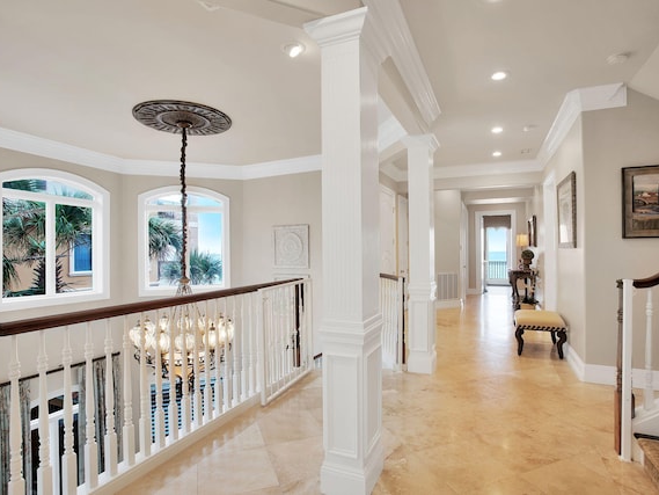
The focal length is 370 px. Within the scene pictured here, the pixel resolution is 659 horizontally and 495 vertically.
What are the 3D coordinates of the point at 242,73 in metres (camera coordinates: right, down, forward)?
(-0.73, -1.46, 3.08)

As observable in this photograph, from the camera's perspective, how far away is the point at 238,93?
11.4 ft

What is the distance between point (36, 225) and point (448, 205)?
7.07 m

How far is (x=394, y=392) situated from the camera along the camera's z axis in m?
3.22

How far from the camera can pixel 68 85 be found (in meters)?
3.29

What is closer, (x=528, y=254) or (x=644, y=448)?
(x=644, y=448)

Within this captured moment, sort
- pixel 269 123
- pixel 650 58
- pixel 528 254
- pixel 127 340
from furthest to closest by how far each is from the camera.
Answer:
pixel 528 254 → pixel 269 123 → pixel 650 58 → pixel 127 340

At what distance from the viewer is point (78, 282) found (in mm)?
5444

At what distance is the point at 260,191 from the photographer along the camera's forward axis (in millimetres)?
6492

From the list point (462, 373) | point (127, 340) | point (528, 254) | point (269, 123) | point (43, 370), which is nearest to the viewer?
point (43, 370)

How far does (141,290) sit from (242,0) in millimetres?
5341

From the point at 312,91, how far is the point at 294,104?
0.39 meters

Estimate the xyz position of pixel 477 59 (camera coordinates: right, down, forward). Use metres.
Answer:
(1.14, -1.44, 2.78)

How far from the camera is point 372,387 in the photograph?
1957 mm

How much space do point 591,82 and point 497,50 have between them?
1.19m

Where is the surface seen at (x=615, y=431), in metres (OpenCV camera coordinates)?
(1.79, 1.15, 2.26)

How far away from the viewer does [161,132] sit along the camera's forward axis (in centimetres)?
466

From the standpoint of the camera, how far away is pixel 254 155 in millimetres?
5819

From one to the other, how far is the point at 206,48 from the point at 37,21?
103cm

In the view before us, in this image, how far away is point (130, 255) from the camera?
5.97 m

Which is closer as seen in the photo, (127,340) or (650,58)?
(127,340)

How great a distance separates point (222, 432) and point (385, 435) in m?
1.12
